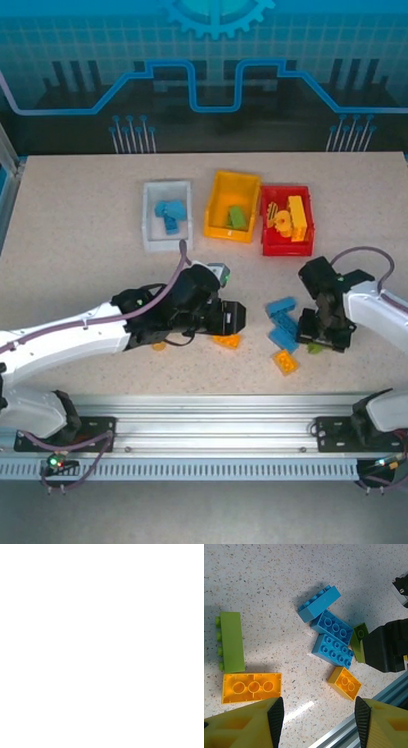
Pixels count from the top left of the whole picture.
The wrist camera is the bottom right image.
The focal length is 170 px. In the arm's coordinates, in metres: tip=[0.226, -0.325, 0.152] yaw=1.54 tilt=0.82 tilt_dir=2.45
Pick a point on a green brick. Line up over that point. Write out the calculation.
Green brick: at (231, 643)
Spot straight below the gripper: (263, 686)
Error right in the image ~ -0.038 m
Error up in the image ~ 0.047 m
Image right, in the arm's axes = (cos(yaw), sin(yaw)) = (cos(1.54), sin(1.54)) = (0.031, 1.000)
Image up, in the arm's axes = (-sin(yaw), cos(yaw)) = (-1.000, 0.031)
Move = error right * image right + error up * image up = -0.038 * (0.031, 1.000) + 0.047 * (-1.000, 0.031) = (-0.048, -0.037) m
Goal = tip + move = (0.226, -0.325) + (-0.048, -0.037) = (0.178, -0.362) m
Distance to move = sqrt((-0.048)**2 + (-0.037)**2) = 0.061 m
Lined up before the move (within 0.02 m)? 0.061 >= 0.02, so no
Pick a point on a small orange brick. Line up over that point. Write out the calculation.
Small orange brick: at (344, 682)
Spot straight below the gripper: (263, 686)
Error right in the image ~ 0.123 m
Error up in the image ~ 0.000 m
Image right, in the arm's axes = (cos(yaw), sin(yaw)) = (cos(1.54), sin(1.54)) = (0.031, 1.000)
Image up, in the arm's axes = (-sin(yaw), cos(yaw)) = (-1.000, 0.031)
Move = error right * image right + error up * image up = 0.123 * (0.031, 1.000) + 0.000 * (-1.000, 0.031) = (0.004, 0.123) m
Goal = tip + move = (0.226, -0.325) + (0.004, 0.123) = (0.230, -0.202) m
Distance to move = sqrt(0.004**2 + 0.123**2) = 0.123 m
Lined up before the move (within 0.02 m)? 0.123 >= 0.02, so no
